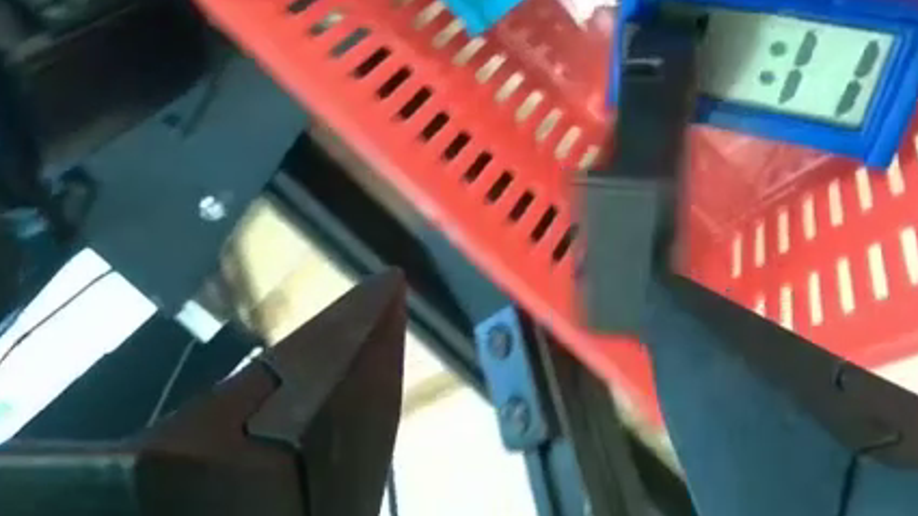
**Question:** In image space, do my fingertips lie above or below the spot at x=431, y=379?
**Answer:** Above.

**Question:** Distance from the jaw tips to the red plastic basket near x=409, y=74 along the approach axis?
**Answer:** 0.075 m.

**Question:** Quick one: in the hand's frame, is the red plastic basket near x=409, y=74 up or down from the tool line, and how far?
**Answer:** Up by 0.022 m.

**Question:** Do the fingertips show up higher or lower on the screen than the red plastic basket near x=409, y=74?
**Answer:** Lower.

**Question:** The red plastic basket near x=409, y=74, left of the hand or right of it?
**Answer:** Left.

